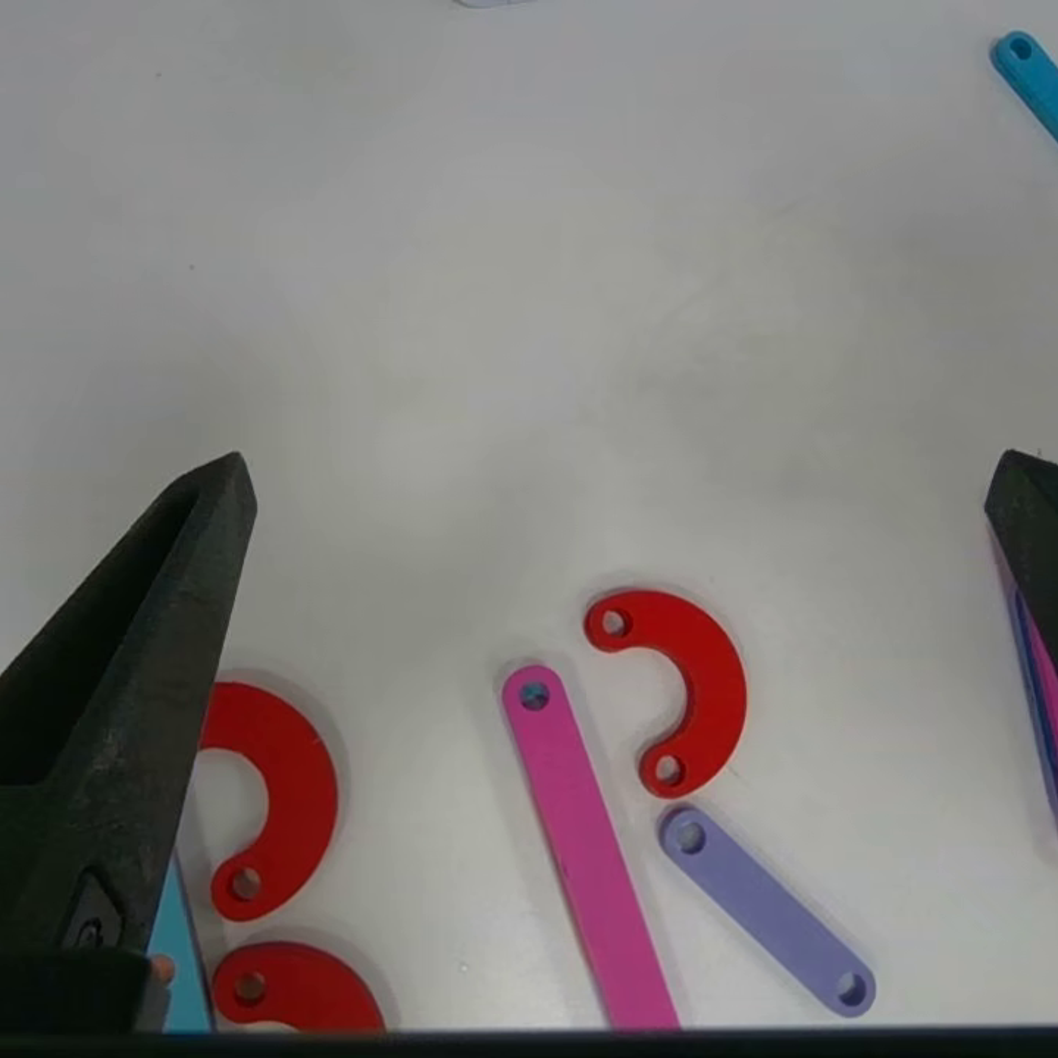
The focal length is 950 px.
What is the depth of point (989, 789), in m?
0.328
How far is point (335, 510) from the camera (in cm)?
30.9
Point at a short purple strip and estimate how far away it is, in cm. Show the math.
Location: (767, 910)
Edge pixels: (664, 813), (869, 1007)
Apparent size = sqrt((869 - 664)**2 + (1007 - 813)**2) = 282 px
True size ~ 9.2 cm
Distance = focal length * true size / apparent size = 950 * 9.2 / 282 = 31.0 cm
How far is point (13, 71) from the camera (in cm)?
32.5
